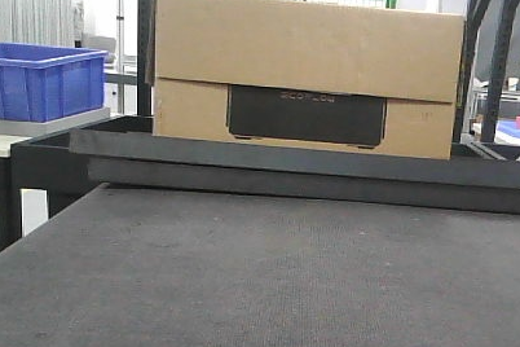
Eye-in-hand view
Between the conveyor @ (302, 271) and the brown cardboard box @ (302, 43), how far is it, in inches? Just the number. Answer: 15.8
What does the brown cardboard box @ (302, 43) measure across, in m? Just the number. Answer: 0.205
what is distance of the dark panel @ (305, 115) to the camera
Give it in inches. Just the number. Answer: 37.3
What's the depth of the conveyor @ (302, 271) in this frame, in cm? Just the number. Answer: 66.9
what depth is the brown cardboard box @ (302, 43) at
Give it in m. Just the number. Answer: 0.922
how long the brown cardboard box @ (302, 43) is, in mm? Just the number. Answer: 448
